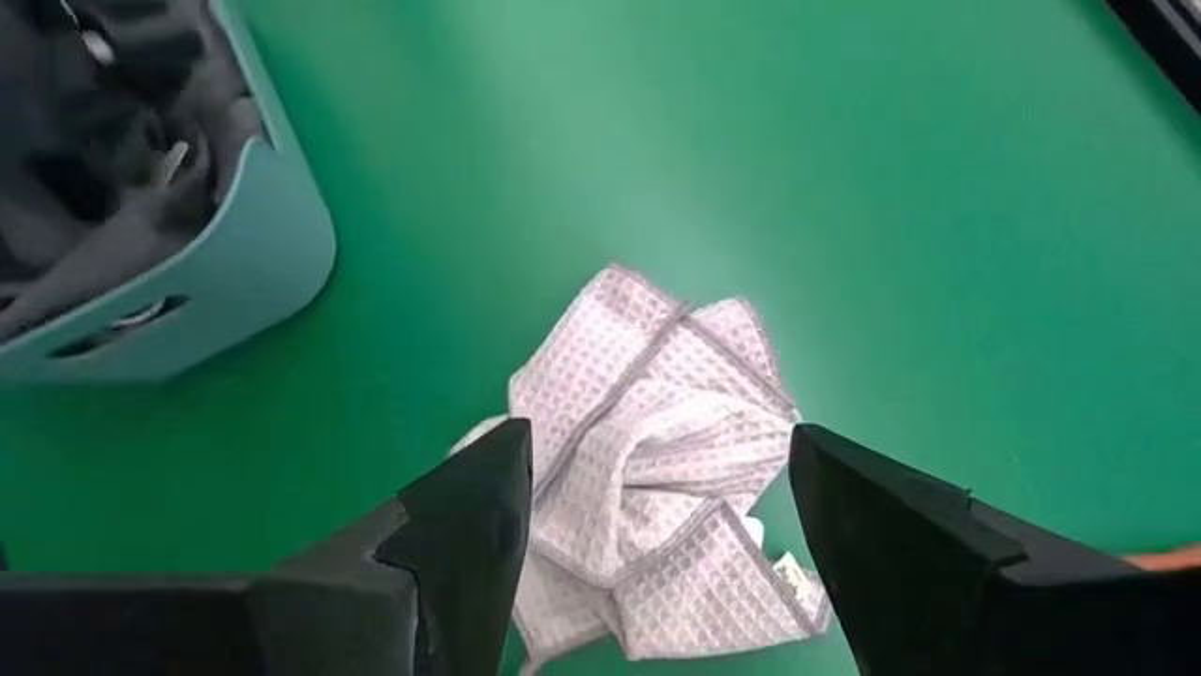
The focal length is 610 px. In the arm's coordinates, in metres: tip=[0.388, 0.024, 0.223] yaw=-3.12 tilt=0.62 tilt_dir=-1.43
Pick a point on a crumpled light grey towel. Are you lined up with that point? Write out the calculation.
Crumpled light grey towel: pixel (657, 460)
Spot straight below the gripper: (663, 479)
Offset right in the image: about -0.003 m
Offset up in the image: about 0.009 m
Image right, in the arm's axes = (cos(yaw), sin(yaw)) = (cos(-3.12), sin(-3.12)) = (-1.000, -0.022)
Image up, in the arm's axes = (-sin(yaw), cos(yaw)) = (0.022, -1.000)
Move = offset right * image right + offset up * image up = -0.003 * (-1.000, -0.022) + 0.009 * (0.022, -1.000) = (0.003, -0.009) m
Goal = tip + move = (0.388, 0.024) + (0.003, -0.009) = (0.391, 0.015) m
Length of the move = sqrt(0.003^2 + (-0.009)^2) = 0.009 m
Lined up (within 0.02 m)? 0.009 < 0.02, so yes
